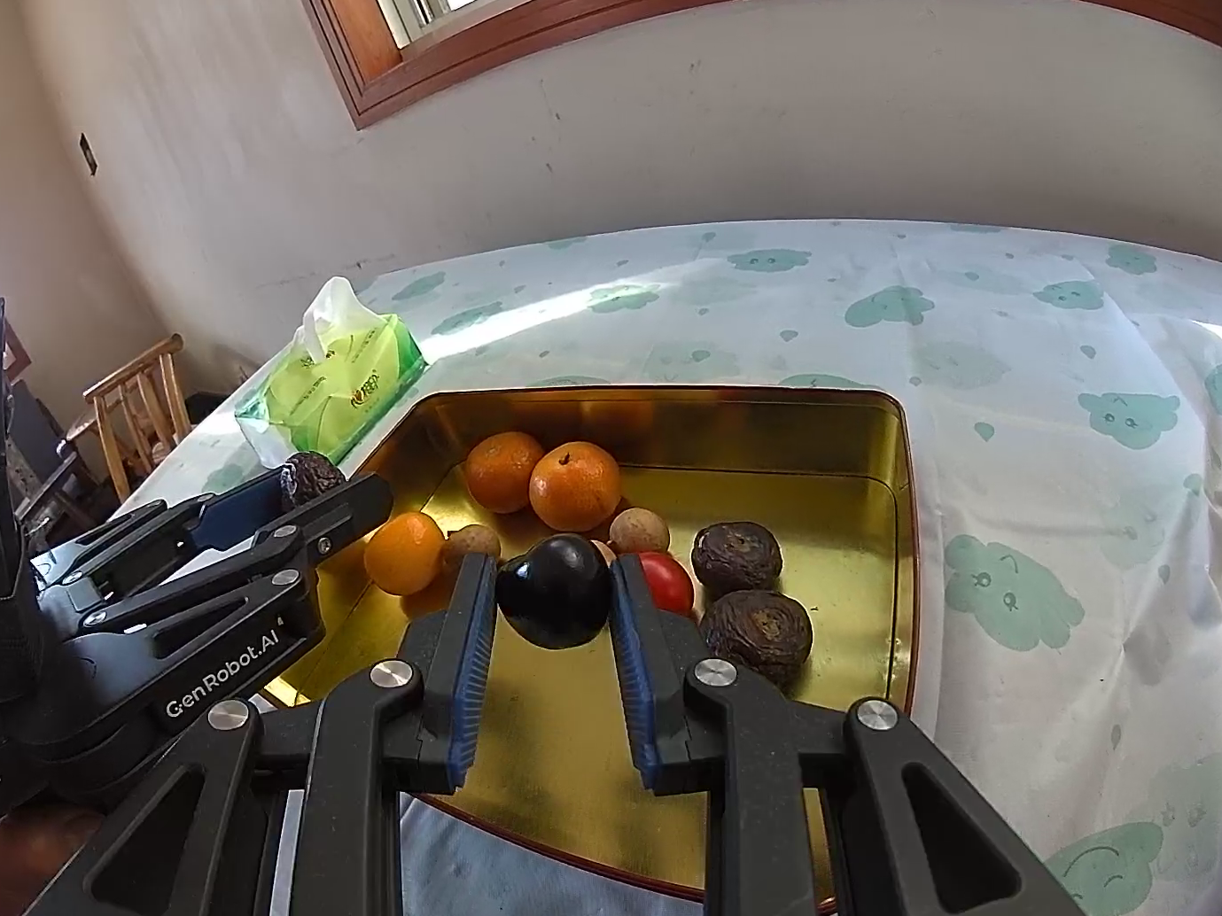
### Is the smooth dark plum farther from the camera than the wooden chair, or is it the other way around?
The wooden chair

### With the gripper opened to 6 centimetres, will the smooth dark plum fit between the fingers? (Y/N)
Y

